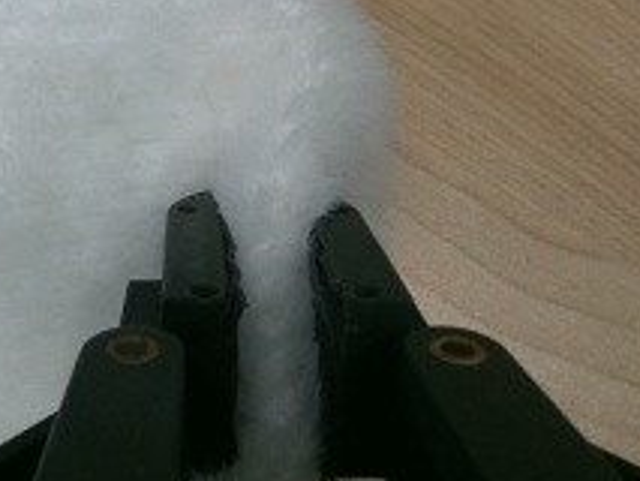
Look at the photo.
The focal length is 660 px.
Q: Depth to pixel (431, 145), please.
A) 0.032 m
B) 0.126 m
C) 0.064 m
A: B)
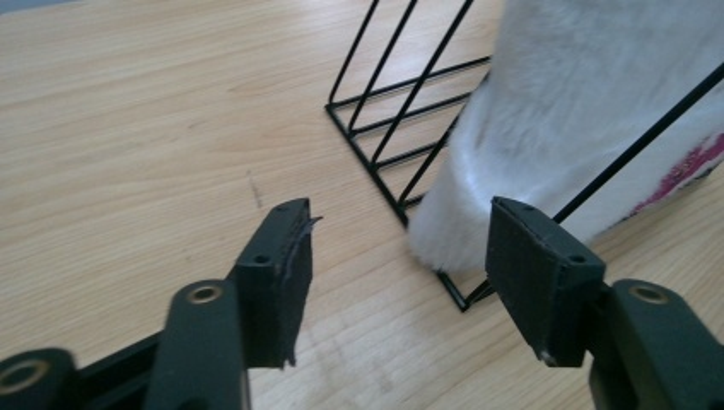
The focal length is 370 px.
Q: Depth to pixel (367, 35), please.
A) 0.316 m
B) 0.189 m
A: A)
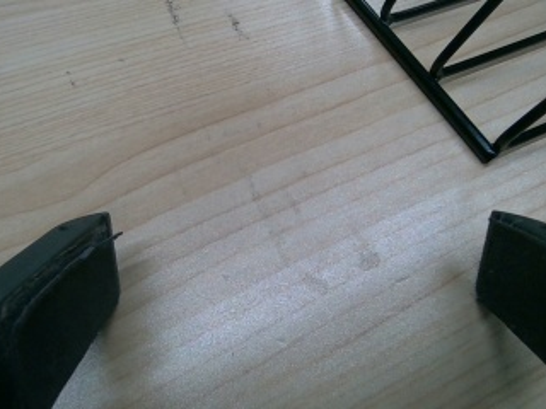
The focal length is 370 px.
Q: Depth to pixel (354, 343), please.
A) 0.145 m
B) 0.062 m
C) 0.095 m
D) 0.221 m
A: C)
